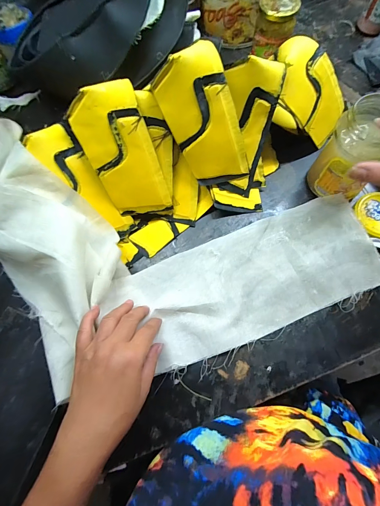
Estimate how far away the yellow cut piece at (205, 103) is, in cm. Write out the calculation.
Opposite edges: (179, 51), (217, 183)
Physical span ≈ 17.5 cm
Apparent span = √((217 - 179)² + (183 - 51)²) = 137 px
Focal length ≈ 270 px
Depth = focal length · physical span / apparent span = 270 · 17.5 / 137 = 34.5 cm
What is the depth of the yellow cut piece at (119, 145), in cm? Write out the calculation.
Opposite edges: (93, 85), (164, 210)
Physical span ≈ 18.8 cm
Apparent span = √((164 - 93)² + (210 - 85)²) = 144 px
Depth = focal length · physical span / apparent span = 270 · 18.8 / 144 = 35.2 cm
